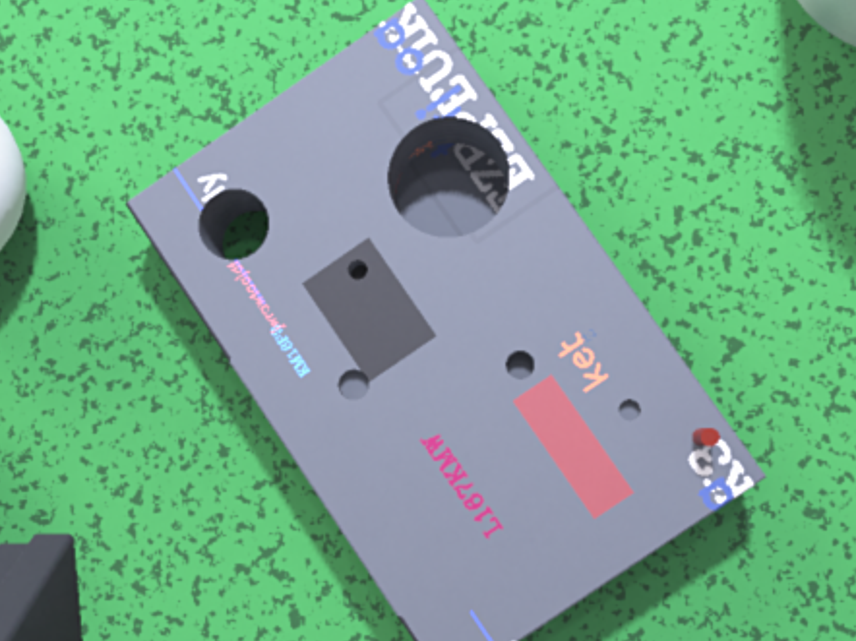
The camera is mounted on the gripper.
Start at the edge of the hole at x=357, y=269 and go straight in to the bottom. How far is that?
1 cm
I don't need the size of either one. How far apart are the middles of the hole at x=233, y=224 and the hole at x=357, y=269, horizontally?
4 cm
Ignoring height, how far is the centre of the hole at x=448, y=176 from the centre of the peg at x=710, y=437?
9 cm
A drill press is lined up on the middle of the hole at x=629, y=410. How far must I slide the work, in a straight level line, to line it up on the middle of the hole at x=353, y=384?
7 cm
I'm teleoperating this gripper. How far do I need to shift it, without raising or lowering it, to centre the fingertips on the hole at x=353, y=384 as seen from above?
5 cm
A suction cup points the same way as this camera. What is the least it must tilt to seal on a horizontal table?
7 degrees
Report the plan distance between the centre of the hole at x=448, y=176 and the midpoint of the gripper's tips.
9 cm
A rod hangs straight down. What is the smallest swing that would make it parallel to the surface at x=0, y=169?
16 degrees
